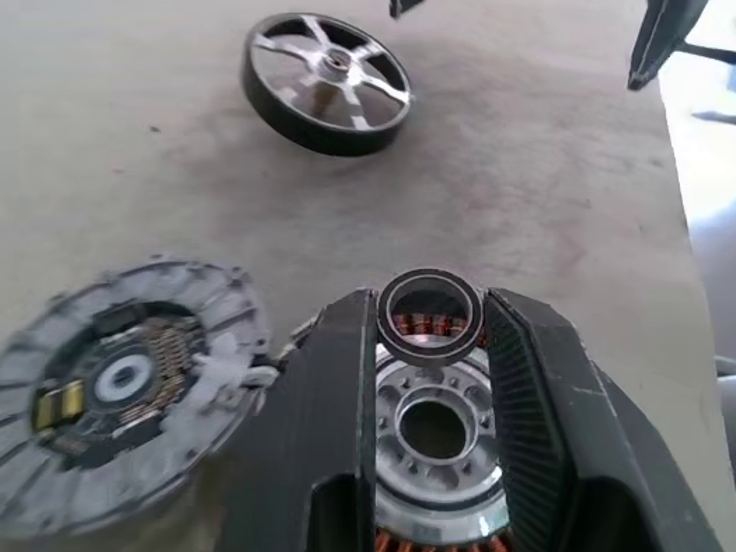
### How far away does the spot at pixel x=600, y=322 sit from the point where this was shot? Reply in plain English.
The spot at pixel x=600, y=322 is at a depth of 0.20 m.

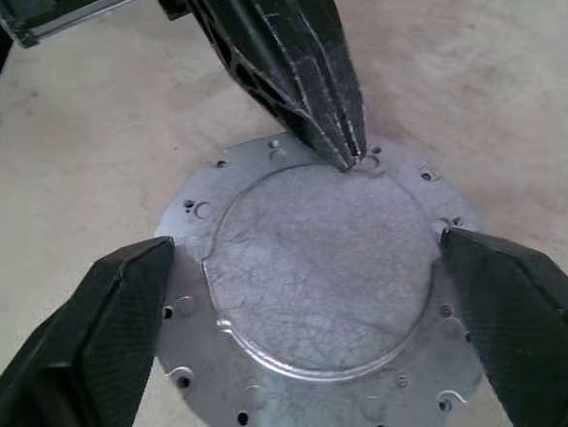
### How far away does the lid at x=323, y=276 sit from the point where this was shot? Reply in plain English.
The lid at x=323, y=276 is at a depth of 0.10 m.

